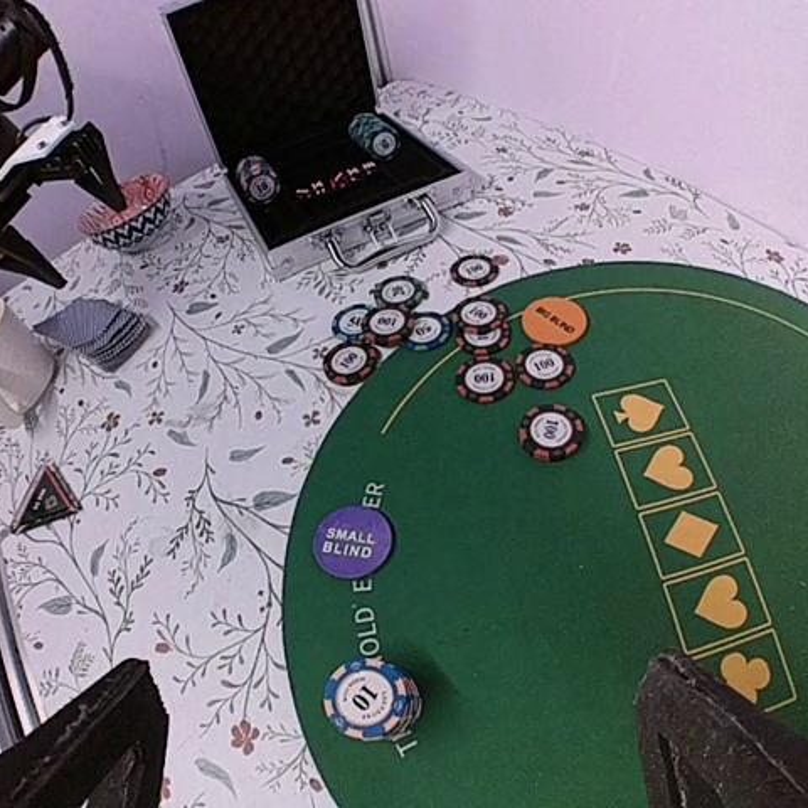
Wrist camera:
Check the distance from my fingertips to the purple button at (x=354, y=537). [mm] Format: JSON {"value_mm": 239}
Does the orange BIG BLIND button at (x=552, y=320) lie left or right of the jaws? Format: JSON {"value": "right"}
i need the depth for the orange BIG BLIND button at (x=552, y=320)
[mm] Format: JSON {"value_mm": 409}
